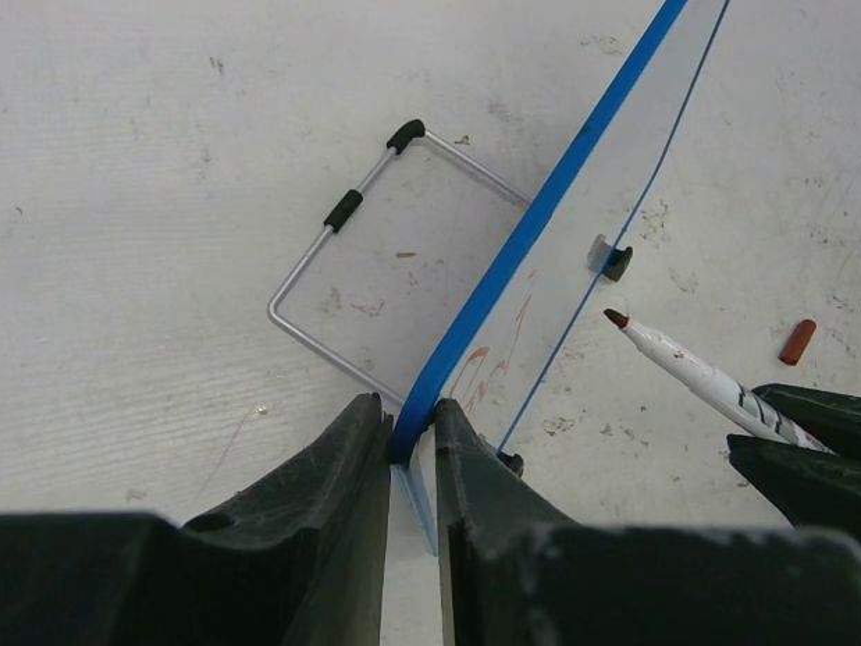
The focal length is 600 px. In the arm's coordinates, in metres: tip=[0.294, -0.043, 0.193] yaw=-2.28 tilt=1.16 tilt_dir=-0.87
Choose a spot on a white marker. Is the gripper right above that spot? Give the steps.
White marker: at (712, 386)
Spot straight below the gripper: (408, 410)
Offset right in the picture ≈ 0.087 m
Offset up in the picture ≈ 0.010 m
Picture right, in the arm's axes = (cos(yaw), sin(yaw)) = (cos(-2.28), sin(-2.28)) = (-0.651, -0.759)
Picture up, in the arm's axes = (-sin(yaw), cos(yaw)) = (0.759, -0.651)
Move = offset right × picture right + offset up × picture up = 0.087 × (-0.651, -0.759) + 0.010 × (0.759, -0.651) = (-0.049, -0.073) m
Goal = tip + move = (0.294, -0.043) + (-0.049, -0.073) = (0.245, -0.116) m
Length of the move = √((-0.049)² + (-0.073)²) = 0.088 m
Lined up (within 0.02 m)? 0.088 ≥ 0.02, so no
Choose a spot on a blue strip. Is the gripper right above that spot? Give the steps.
Blue strip: at (413, 418)
Spot straight below the gripper: (408, 410)
Offset right in the picture ≈ -0.005 m
Offset up in the picture ≈ -0.004 m
Picture right, in the arm's axes = (cos(yaw), sin(yaw)) = (cos(-2.28), sin(-2.28)) = (-0.651, -0.759)
Picture up, in the arm's axes = (-sin(yaw), cos(yaw)) = (0.759, -0.651)
Move = offset right × picture right + offset up × picture up = -0.005 × (-0.651, -0.759) + (-0.004) × (0.759, -0.651) = (0.000, 0.006) m
Goal = tip + move = (0.294, -0.043) + (0.000, 0.006) = (0.294, -0.037) m
Length of the move = √(0.000² + 0.006²) = 0.006 m
Lined up (within 0.02 m)? 0.006 < 0.02, so yes
